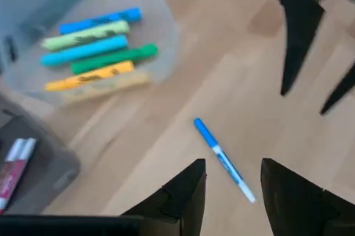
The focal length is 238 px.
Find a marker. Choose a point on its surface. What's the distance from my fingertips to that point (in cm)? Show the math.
Where the fingertips would meet: at (226, 169), depth ~ 11.0 cm
Marker: at (224, 159), depth ~ 32.6 cm
Forward = object depth - fingertip depth = 32.6 - 11.0 = 21.6 cm
Right of the fingertips ~ 1.7 cm
Down from the fingertips ~ 2.3 cm
Straight-line distance = sqrt(forward**2 + right**2 + down**2) = sqrt(21.6**2 + 1.7**2 + 2.3**2) = 21.8 cm
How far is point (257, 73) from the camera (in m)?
0.372
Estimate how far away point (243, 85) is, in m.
0.365
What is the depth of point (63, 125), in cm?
32.7
